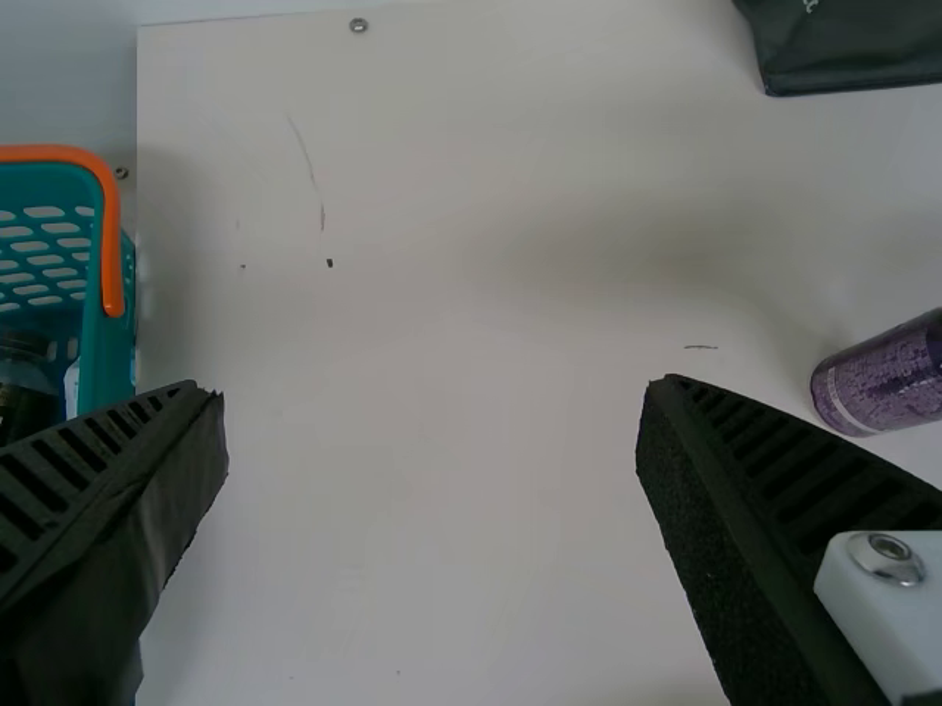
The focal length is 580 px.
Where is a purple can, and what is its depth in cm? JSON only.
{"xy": [880, 386], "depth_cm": 32.6}
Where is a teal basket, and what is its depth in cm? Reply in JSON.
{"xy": [50, 199], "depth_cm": 38.0}
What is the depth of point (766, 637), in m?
0.067
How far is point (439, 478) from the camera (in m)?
0.351
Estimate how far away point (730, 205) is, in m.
0.423
